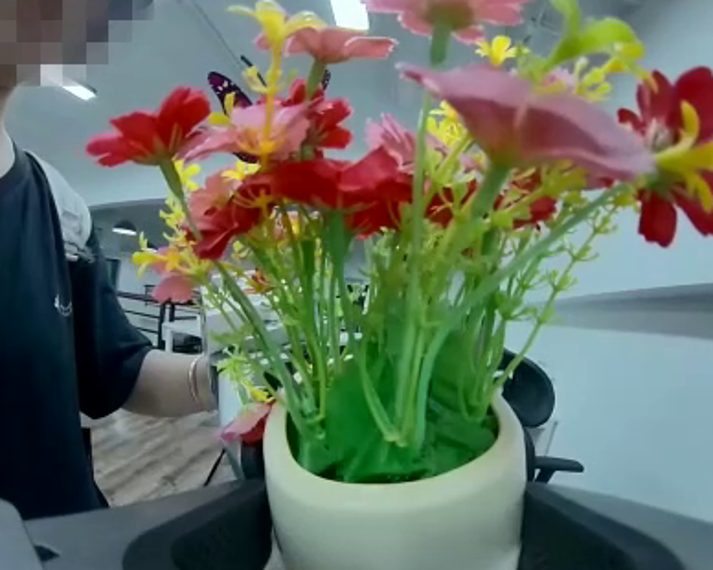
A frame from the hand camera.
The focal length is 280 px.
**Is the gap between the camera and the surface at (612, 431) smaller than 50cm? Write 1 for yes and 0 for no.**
0

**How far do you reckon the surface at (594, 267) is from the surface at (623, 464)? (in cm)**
97.8cm

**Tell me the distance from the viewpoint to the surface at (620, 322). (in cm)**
101.8cm

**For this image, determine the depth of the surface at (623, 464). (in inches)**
27.2in

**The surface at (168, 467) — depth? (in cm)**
146.9cm

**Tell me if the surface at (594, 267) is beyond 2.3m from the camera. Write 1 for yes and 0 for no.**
0

